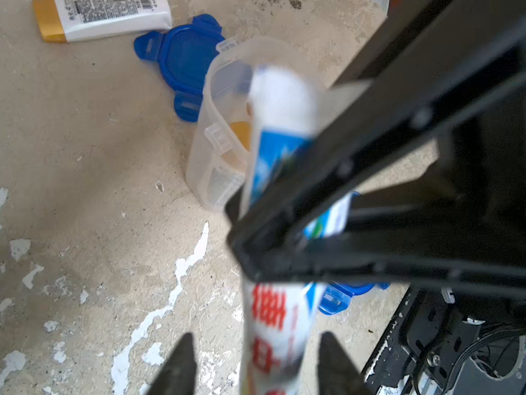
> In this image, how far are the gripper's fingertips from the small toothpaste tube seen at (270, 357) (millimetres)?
Roughly 19 mm.
